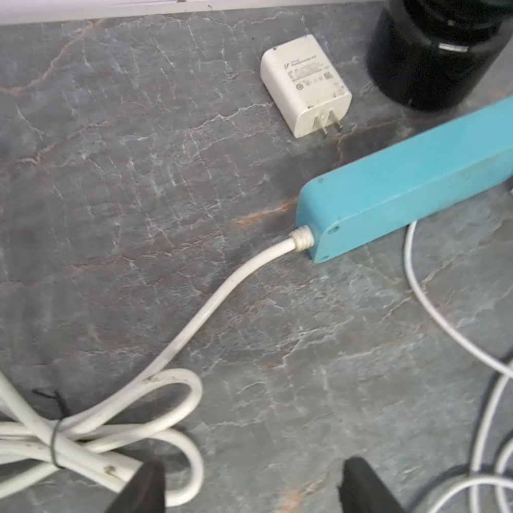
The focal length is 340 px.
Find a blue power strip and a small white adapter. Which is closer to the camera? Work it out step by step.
Blue power strip: pixel (360, 202), depth ≈ 19.1 cm
Small white adapter: pixel (302, 80), depth ≈ 25.1 cm
Comparison: 19.1 < 25.1
Closer: blue power strip
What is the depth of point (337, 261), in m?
0.238
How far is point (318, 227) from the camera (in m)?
0.196
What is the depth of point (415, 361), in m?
0.219
